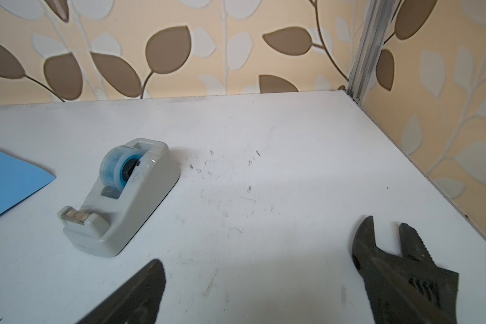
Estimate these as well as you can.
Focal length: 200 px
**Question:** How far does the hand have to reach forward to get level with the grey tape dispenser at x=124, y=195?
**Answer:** 10.3 cm.

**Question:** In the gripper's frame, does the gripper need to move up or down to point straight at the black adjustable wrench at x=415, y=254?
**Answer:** Down.

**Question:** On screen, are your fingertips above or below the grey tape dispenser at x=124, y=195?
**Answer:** Below.

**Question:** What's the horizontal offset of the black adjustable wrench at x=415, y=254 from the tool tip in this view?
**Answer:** 14.1 cm right.

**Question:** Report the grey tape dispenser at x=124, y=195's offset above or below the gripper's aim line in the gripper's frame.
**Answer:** 3.7 cm down.

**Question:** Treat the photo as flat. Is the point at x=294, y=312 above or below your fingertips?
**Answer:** Below.

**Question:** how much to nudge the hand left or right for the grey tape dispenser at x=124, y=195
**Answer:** 13.7 cm left.

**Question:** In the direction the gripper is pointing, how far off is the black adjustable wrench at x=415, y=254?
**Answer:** 6.6 cm.

